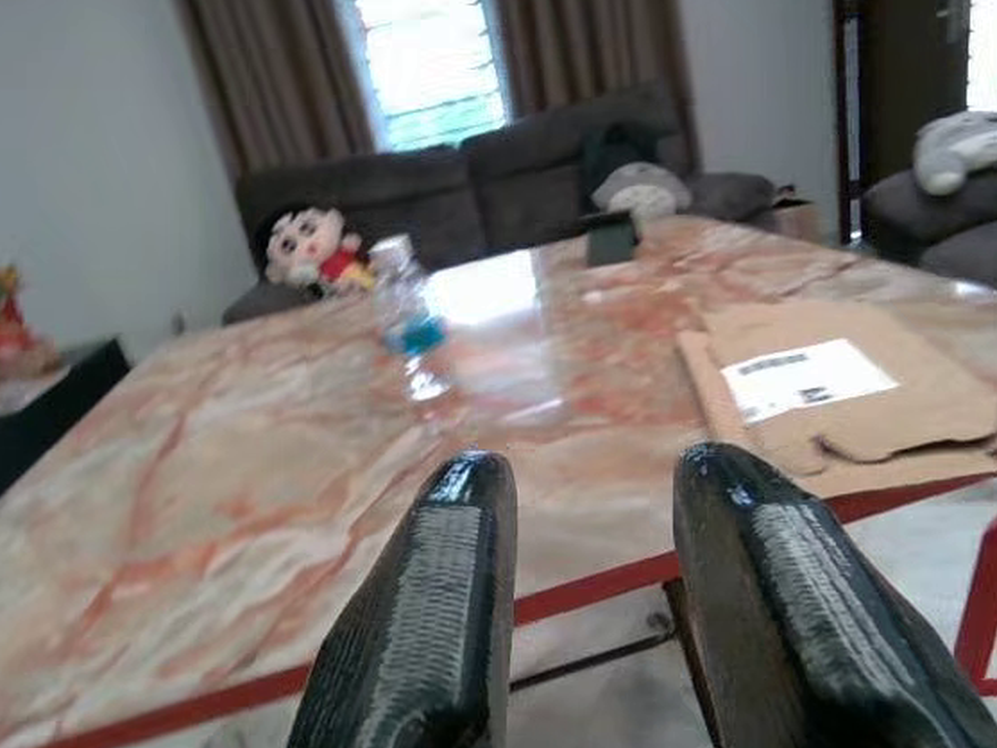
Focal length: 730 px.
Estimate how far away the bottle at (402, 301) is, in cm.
59.4
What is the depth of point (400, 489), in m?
0.48
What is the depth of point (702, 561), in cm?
8.5
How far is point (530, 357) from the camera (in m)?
0.68
